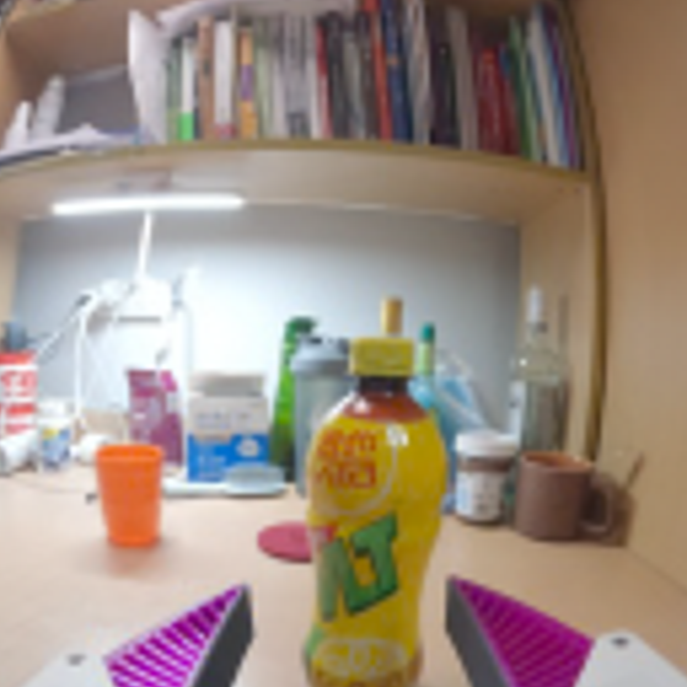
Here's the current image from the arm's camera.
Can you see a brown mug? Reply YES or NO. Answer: YES
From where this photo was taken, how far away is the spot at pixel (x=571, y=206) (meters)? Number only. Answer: 0.609
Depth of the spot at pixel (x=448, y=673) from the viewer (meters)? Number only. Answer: 0.239
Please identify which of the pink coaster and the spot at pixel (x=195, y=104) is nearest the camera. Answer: pink coaster
